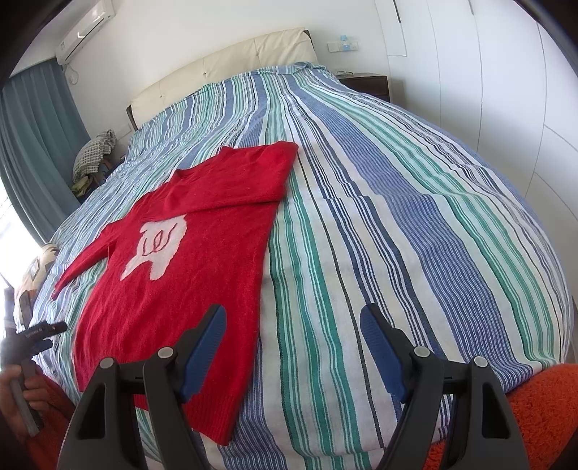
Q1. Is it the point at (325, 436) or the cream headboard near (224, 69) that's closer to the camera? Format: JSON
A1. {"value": "point at (325, 436)"}

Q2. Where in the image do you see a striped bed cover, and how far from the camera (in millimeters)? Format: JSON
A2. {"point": [397, 217], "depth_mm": 211}

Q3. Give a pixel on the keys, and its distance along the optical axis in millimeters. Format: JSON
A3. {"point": null, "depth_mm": null}

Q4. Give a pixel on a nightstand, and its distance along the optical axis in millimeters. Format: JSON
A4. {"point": [369, 85], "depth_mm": 1210}

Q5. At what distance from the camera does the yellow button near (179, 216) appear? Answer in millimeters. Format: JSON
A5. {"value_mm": null}

